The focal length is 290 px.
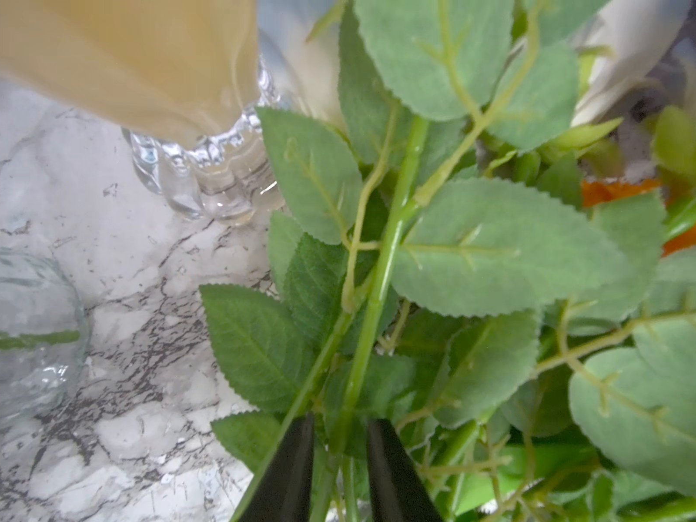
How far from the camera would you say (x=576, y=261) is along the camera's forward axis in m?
0.07

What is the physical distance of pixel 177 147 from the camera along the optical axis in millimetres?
113

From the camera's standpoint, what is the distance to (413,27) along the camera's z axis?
6.1cm

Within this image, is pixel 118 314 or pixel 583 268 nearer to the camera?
pixel 583 268

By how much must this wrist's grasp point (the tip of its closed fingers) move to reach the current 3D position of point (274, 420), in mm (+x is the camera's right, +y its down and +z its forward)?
(-22, -3, 1)

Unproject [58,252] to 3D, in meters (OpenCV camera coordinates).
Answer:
(-0.141, -0.004, 0.138)

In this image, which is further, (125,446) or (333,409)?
(125,446)

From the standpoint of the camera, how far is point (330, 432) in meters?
0.09

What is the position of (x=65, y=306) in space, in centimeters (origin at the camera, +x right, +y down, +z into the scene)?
(-13.2, 2.0, 13.2)

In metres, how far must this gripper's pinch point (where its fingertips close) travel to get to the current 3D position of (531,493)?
0.07

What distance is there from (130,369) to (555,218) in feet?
0.57

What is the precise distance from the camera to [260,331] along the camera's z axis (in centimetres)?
9.6

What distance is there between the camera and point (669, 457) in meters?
0.09

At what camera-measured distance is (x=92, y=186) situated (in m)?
0.14

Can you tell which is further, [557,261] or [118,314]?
[118,314]

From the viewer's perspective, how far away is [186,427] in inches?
5.24

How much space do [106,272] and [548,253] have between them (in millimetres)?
178

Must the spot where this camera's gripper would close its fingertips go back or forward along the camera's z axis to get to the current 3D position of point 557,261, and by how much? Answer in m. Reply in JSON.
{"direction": "back", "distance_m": 0.023}

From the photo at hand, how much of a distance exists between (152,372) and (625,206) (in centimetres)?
18.8

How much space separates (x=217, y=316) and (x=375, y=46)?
0.09 meters

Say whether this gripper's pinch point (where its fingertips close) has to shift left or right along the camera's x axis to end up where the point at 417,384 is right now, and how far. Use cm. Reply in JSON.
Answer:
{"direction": "right", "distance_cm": 2.5}

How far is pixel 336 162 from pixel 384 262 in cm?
3.1

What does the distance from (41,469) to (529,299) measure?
211 mm

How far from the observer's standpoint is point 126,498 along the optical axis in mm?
129

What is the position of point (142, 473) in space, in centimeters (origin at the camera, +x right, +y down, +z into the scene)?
(-9.6, 9.2, 13.1)
